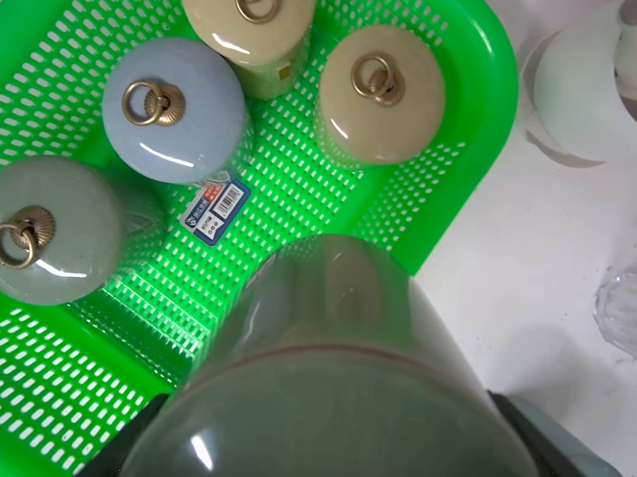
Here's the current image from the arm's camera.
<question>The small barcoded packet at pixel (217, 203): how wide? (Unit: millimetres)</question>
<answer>35 mm</answer>
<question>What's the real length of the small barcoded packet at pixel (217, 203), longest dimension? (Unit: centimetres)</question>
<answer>6 cm</answer>
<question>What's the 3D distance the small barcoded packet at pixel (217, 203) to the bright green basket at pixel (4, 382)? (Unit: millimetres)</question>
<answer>168 mm</answer>
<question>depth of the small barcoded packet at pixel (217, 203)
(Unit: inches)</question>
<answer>11 in</answer>
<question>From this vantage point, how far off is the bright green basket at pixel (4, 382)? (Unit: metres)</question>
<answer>0.22 m</answer>
